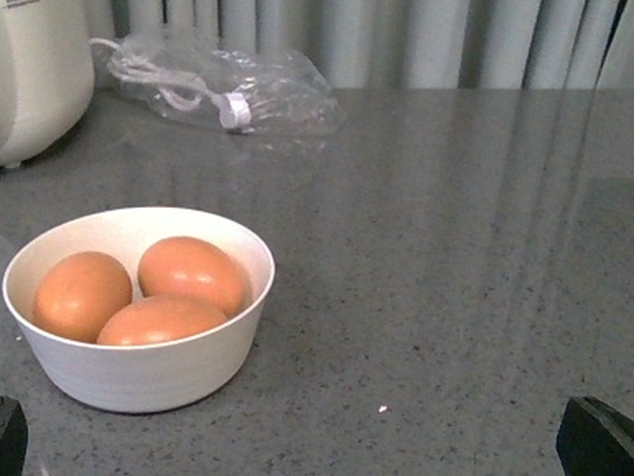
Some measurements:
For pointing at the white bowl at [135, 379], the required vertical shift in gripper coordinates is down.
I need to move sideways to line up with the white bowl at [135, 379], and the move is 4.4 cm to the left.
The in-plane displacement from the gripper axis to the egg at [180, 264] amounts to 3.0 cm to the left and 7.9 cm down.
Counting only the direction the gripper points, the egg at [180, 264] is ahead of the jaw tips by 18.6 cm.
